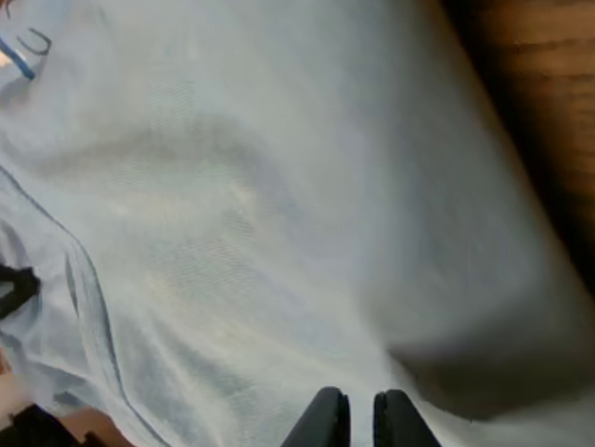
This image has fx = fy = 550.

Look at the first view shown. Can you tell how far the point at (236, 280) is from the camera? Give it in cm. 15.8 centimetres
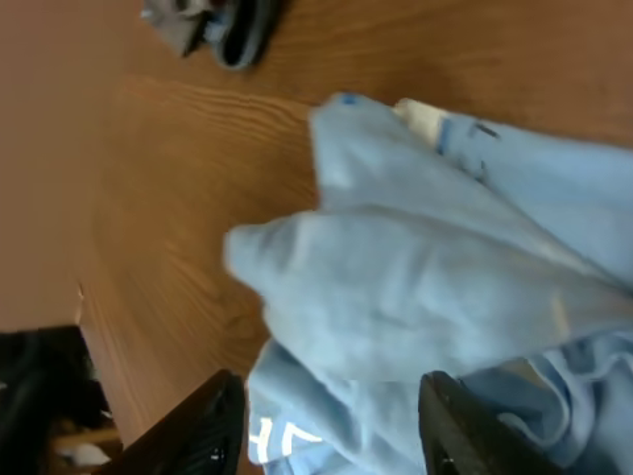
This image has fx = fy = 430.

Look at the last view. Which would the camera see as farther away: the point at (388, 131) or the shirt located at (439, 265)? the point at (388, 131)
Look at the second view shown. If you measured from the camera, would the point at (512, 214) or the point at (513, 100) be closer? the point at (512, 214)
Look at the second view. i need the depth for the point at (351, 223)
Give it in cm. 14.4 centimetres
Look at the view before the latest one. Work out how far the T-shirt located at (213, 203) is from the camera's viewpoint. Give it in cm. 14.9 centimetres
